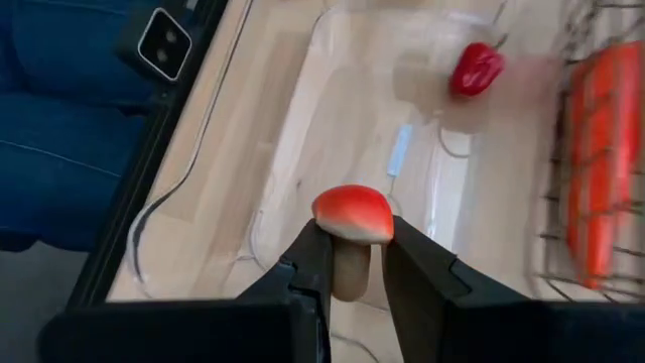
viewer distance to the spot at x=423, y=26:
257 millimetres.
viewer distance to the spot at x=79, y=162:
412 millimetres.
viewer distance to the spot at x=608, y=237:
183 millimetres.
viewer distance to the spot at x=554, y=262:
203 millimetres.
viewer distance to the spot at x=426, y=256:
76 millimetres.
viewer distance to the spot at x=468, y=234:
217 millimetres.
